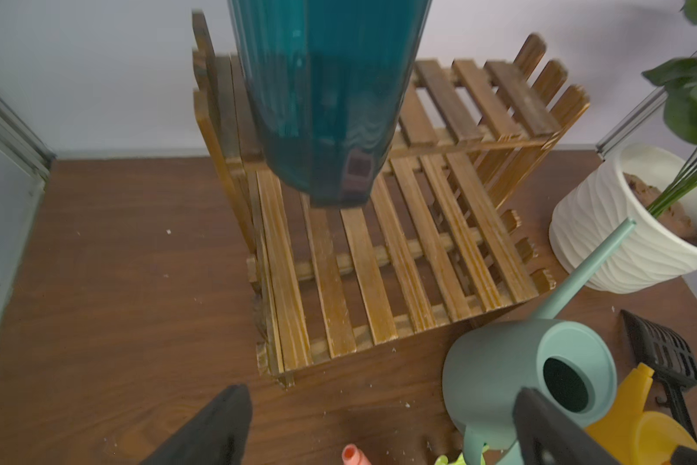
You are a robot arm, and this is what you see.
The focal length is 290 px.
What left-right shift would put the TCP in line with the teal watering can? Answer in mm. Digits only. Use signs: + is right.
169
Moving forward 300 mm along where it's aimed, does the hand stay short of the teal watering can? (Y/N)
N.
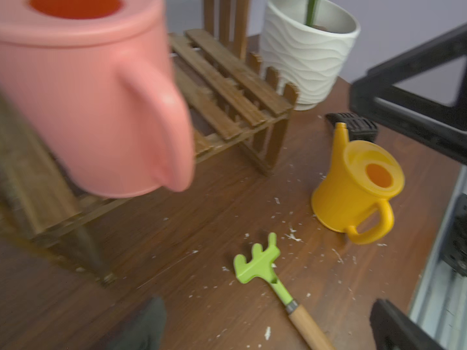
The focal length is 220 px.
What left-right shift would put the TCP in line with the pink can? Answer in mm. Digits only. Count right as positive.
-83
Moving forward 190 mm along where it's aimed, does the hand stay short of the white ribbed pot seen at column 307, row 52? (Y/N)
Y.
